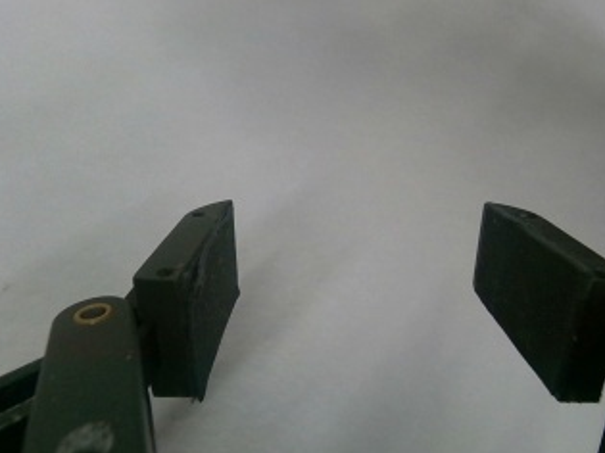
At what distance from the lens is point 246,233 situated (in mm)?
148

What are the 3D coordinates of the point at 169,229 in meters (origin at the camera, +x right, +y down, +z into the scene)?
(-0.044, 0.001, 0.139)

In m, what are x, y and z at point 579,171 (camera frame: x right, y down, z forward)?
(0.155, -0.031, 0.227)

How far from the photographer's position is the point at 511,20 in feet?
0.895

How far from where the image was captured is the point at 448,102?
21.5 centimetres

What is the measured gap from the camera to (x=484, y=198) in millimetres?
194

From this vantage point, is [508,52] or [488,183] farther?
[508,52]

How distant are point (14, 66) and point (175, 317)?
13.0cm

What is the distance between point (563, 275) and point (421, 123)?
14.2cm

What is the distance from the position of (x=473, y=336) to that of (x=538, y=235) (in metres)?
0.092

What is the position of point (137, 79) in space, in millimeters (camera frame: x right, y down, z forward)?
(-63, -56, 160)

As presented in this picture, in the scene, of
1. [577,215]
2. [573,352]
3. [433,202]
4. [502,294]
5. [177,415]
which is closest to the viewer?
[573,352]

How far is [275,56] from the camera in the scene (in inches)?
7.40

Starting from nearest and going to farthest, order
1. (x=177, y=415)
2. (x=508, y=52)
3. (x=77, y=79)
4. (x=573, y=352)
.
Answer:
(x=573, y=352), (x=177, y=415), (x=77, y=79), (x=508, y=52)

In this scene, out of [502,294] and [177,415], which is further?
[177,415]

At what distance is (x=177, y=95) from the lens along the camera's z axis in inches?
6.40

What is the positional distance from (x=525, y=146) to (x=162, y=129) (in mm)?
185

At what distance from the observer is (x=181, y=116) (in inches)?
6.28

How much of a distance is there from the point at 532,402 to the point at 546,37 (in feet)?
0.802

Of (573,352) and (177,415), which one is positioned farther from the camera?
(177,415)

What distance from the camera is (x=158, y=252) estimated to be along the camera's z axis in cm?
7.8

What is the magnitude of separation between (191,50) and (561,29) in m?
0.268

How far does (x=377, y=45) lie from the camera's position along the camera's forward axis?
0.706 feet
